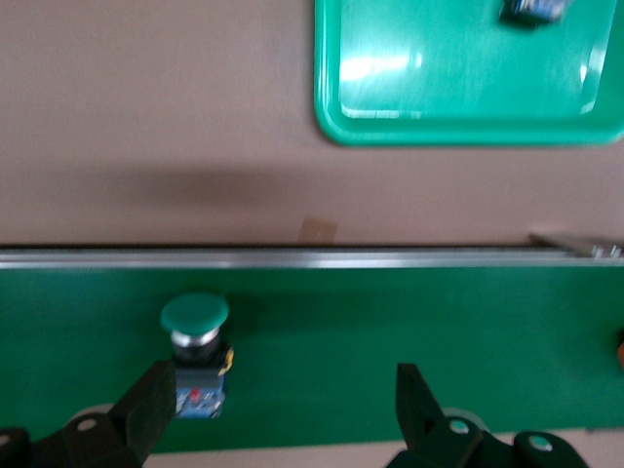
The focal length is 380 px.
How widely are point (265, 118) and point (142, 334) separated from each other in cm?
17.6

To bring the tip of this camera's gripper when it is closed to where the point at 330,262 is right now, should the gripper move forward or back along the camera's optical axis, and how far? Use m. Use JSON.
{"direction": "forward", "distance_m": 0.088}

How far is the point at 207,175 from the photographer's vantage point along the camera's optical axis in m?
0.293

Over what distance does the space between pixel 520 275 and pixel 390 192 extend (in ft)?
0.374

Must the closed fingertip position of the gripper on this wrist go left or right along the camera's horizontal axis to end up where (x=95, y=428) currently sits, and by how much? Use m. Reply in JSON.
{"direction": "left", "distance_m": 0.050}

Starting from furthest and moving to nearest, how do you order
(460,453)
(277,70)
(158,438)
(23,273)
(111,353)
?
(277,70) → (111,353) → (23,273) → (158,438) → (460,453)

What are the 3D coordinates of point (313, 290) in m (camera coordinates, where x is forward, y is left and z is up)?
(0.253, 0.001, -0.037)

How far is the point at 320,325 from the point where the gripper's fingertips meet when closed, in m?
0.098

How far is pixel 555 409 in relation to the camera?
30.2 cm

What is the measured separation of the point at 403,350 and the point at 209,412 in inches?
5.52

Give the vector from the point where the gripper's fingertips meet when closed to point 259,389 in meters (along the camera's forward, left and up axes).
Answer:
(0.106, 0.028, -0.051)

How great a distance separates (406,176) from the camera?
308 mm

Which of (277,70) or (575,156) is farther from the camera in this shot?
(575,156)

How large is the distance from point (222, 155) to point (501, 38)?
0.760ft

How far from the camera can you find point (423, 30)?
0.279 m

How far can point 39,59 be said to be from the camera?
0.853ft

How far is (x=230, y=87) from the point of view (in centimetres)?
27.6

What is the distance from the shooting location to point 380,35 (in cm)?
27.7

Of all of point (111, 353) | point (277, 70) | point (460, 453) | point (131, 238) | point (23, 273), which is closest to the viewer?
point (460, 453)

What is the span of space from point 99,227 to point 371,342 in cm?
22.8

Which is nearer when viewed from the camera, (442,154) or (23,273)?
(23,273)

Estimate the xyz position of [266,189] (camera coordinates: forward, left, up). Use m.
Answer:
(0.300, 0.038, 0.036)

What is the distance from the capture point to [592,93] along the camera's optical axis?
0.303m

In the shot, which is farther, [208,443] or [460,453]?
[208,443]

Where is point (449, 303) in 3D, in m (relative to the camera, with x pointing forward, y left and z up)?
(0.266, -0.096, -0.048)

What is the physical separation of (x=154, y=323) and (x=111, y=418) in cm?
14.3

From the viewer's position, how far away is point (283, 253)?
0.260 metres
